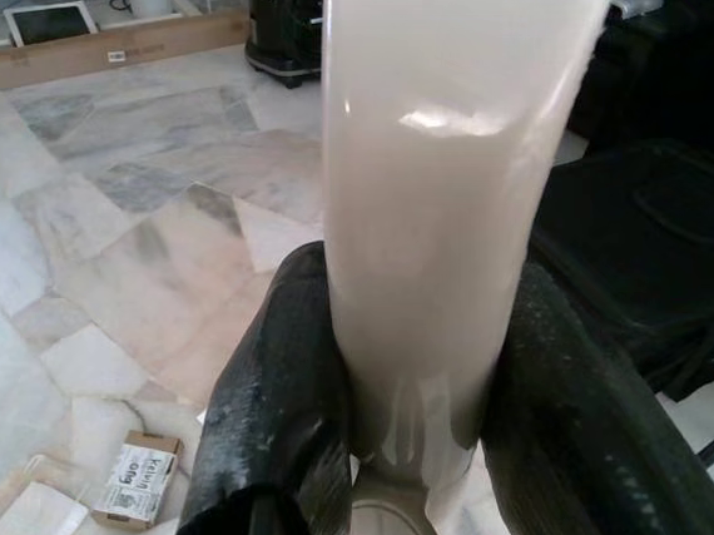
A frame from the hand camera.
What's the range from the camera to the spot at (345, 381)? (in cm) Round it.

6 cm

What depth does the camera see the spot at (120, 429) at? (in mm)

778 mm

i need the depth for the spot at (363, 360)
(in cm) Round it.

6 cm

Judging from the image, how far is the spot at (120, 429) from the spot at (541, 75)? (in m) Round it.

0.86 m

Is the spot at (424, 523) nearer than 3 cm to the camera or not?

no

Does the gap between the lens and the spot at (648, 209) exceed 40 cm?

yes

